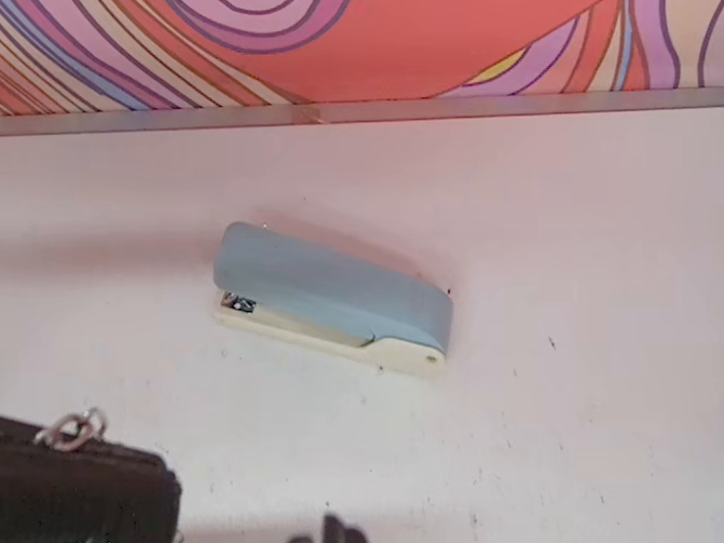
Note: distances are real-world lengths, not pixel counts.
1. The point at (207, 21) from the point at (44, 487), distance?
I get 46 cm.
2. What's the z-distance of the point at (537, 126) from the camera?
57 cm.
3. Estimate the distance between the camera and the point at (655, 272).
Close to 51 cm.
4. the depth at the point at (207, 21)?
Approximately 52 cm.
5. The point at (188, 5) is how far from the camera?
Estimated at 51 cm.
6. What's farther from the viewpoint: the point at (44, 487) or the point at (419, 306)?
The more distant is the point at (419, 306).
